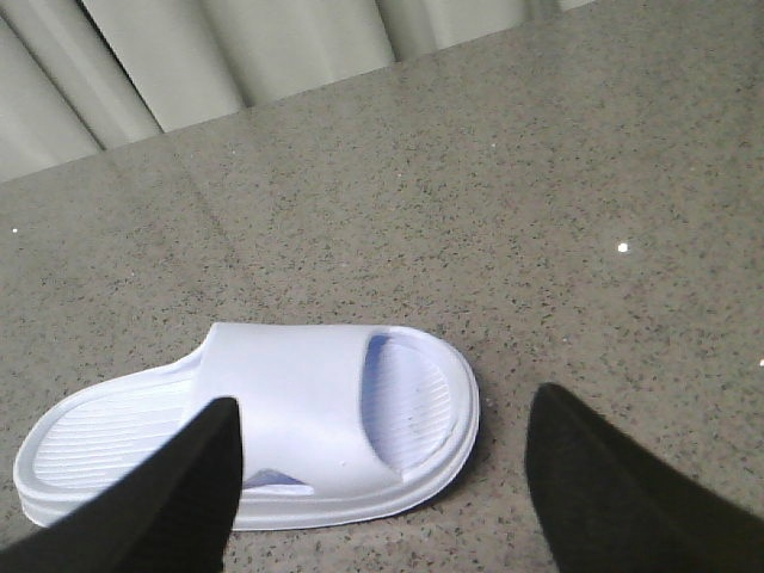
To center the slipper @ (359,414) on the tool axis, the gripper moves 10 millimeters left and 71 millimeters down.
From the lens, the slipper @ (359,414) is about 246 millimeters away.
